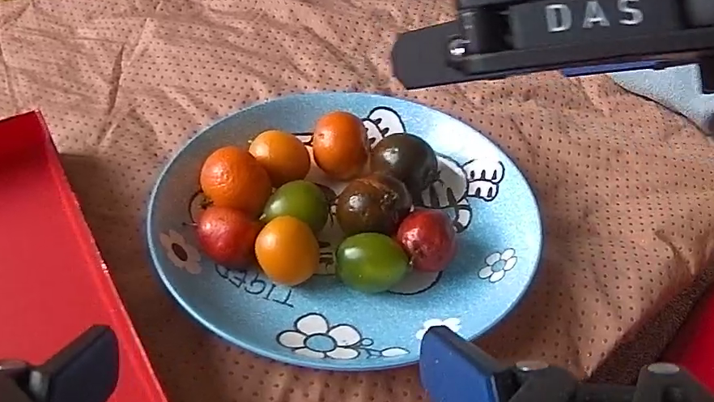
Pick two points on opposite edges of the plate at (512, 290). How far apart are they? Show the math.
True size ~ 19.8 cm
Edge pixels: (145, 231), (542, 231)
Size in pixels = 542 - 145 = 397 px
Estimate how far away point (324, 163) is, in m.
0.341
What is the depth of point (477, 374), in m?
0.107
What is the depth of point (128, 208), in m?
0.331
